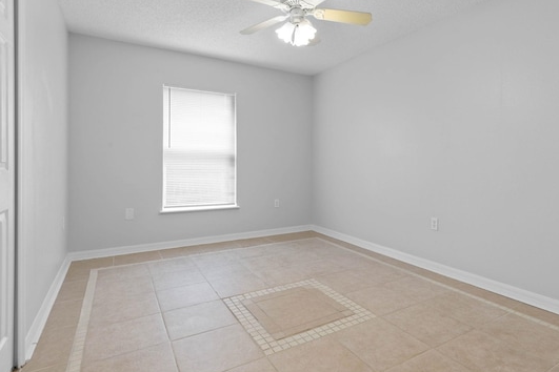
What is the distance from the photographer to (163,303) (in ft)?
8.74

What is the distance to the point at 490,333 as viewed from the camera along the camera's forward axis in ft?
6.82

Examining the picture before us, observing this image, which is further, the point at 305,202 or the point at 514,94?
the point at 305,202

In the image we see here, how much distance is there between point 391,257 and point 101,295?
2.92 m

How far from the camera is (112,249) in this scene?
3.98 meters

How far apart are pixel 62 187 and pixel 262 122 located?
260 cm

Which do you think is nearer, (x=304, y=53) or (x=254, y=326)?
(x=254, y=326)

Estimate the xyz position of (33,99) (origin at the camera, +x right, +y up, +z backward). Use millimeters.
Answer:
(-1582, 565, -2160)

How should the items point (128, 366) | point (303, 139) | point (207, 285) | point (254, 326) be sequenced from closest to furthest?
point (128, 366) → point (254, 326) → point (207, 285) → point (303, 139)

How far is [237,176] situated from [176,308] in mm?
2402

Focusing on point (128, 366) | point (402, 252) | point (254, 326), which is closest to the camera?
point (128, 366)

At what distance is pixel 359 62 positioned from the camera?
4152 mm

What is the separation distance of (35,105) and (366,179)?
3386 millimetres

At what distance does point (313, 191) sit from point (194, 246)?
2.03 m

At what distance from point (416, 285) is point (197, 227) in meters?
2.82

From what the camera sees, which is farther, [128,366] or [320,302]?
[320,302]

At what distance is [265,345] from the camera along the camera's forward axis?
80.2 inches

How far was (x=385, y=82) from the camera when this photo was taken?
377cm

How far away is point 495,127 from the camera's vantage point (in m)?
2.67

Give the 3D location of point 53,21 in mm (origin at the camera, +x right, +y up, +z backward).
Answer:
(-1896, 1392, -2773)

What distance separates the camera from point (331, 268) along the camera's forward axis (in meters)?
3.41

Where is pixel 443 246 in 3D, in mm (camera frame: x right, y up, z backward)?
(1657, -606, -3167)

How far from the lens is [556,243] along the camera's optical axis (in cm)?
232
